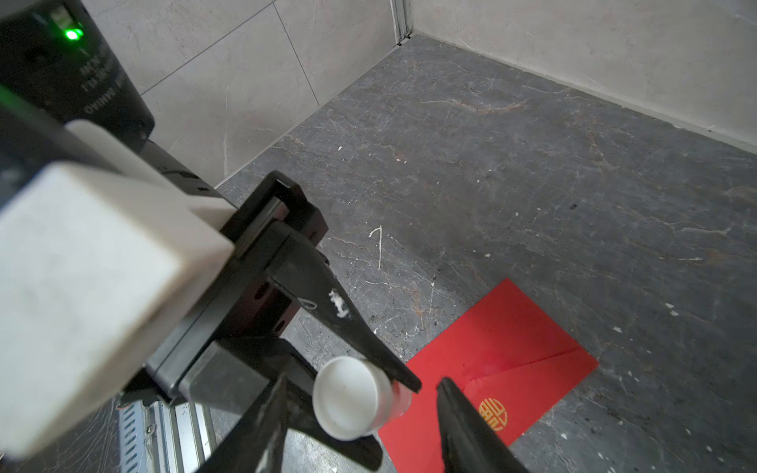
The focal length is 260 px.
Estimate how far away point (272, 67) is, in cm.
59.2
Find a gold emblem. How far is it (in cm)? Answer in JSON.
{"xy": [493, 411], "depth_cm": 26.6}
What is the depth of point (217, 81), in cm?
55.1
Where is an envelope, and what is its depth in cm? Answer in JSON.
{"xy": [513, 362], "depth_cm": 28.0}
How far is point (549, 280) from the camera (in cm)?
30.6
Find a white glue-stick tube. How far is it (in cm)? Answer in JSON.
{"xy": [358, 399], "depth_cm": 8.9}
